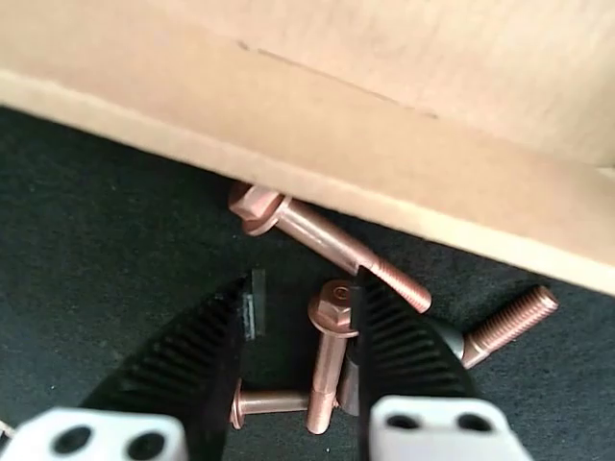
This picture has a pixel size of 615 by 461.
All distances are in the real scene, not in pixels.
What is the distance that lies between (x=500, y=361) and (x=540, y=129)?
0.083m

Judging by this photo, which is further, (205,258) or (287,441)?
(287,441)

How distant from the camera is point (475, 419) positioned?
0.247 feet

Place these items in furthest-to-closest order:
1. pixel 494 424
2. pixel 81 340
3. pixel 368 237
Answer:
pixel 81 340, pixel 368 237, pixel 494 424

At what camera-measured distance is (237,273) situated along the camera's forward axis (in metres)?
0.140

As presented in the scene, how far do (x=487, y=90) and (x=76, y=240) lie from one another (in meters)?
0.128

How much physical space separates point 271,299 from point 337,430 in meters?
0.079

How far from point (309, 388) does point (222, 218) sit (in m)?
0.082

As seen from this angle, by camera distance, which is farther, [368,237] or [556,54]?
[368,237]

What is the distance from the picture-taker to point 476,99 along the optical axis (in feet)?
0.317

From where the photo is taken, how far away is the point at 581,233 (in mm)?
79

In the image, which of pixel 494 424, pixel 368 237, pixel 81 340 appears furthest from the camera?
pixel 81 340

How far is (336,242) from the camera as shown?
0.120 meters

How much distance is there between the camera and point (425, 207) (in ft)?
0.227

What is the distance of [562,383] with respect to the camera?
14.7cm

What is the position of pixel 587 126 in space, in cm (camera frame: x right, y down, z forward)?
(6.4, -2.1, 9.7)

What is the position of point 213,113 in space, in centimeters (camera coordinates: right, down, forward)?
(-1.3, -1.7, 6.9)

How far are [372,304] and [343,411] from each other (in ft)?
0.296

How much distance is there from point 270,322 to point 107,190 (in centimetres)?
6.8

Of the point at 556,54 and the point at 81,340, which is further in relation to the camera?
the point at 81,340

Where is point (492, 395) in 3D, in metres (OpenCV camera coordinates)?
(0.069, 0.061, 0.156)

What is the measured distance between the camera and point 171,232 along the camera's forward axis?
5.30 inches

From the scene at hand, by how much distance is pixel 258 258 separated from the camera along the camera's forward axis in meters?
0.135
